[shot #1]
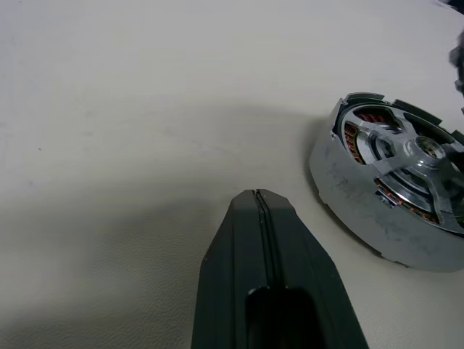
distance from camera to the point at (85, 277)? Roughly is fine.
0.09 metres
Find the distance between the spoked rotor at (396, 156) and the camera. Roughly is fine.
0.13 metres
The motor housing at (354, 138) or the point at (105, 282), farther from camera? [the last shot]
the motor housing at (354, 138)
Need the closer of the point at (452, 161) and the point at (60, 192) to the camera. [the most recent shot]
the point at (60, 192)
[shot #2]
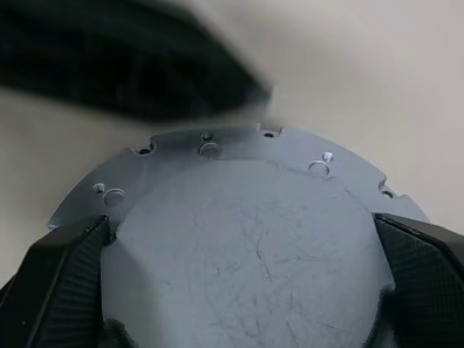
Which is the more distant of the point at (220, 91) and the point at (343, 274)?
the point at (220, 91)
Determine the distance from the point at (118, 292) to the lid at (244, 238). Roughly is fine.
0.03 metres
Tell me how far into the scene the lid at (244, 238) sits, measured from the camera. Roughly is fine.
0.10 metres
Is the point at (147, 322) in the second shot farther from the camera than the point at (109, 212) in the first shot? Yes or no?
no
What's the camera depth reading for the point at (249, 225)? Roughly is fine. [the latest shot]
0.10 metres
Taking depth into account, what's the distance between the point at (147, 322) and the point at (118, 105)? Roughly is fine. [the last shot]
0.05 metres
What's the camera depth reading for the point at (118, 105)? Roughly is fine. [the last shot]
0.10 metres
